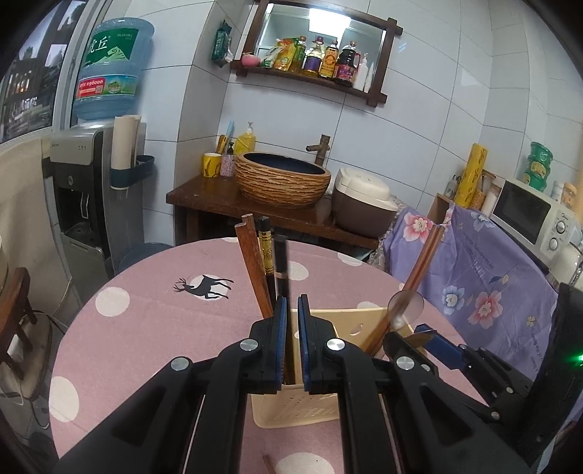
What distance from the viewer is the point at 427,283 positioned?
0.724 m

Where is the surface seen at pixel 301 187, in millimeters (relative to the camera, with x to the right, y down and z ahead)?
(29, -191, 733)

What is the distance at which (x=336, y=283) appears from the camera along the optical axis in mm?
484

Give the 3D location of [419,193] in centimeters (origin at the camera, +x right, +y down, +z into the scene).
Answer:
(73.4, -29.6, 112.2)

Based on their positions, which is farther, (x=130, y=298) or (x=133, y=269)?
(x=133, y=269)

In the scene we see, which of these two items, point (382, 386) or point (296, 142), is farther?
point (296, 142)

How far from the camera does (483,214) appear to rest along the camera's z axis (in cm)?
77.6

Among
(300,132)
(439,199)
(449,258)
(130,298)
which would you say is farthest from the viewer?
(439,199)

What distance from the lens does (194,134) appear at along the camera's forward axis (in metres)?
0.779

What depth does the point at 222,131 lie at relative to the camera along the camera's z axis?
1007mm

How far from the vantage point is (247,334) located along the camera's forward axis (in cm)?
32.0

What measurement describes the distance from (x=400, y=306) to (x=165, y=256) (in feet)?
1.442

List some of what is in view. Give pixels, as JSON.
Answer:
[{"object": "loose brown chopstick", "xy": [269, 462]}, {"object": "black chopstick", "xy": [280, 269]}]

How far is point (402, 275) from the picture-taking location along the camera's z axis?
0.727 metres

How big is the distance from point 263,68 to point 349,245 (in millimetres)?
876

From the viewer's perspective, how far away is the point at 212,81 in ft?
2.374

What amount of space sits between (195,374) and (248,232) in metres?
0.089

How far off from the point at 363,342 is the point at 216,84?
108.3 cm
